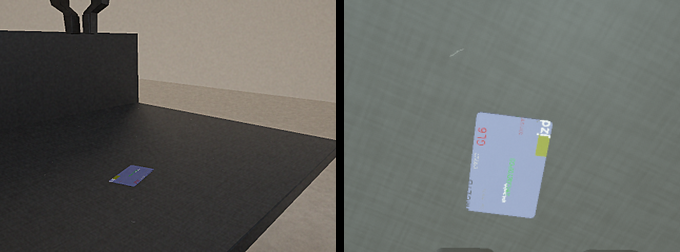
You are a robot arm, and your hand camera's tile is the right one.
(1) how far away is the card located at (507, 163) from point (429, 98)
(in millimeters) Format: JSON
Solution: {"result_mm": 75}
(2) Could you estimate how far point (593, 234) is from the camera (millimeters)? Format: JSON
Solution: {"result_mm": 417}
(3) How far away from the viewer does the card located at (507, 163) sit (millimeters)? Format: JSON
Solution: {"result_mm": 387}
